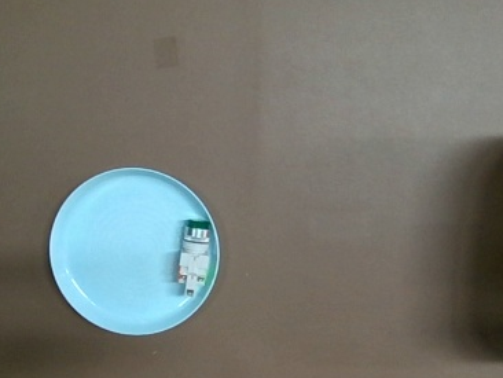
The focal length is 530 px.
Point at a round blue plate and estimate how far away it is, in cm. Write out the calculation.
Pixel: (117, 231)
Edges: (50, 251), (219, 251)
Size in pixels = 219 - 50 = 169 px
Physical size ≈ 18.5 cm
Depth = focal length · physical size / size in pixels = 530 · 18.5 / 169 = 58.0 cm
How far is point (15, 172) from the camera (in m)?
0.58
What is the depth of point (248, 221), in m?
0.59
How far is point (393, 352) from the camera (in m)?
0.62
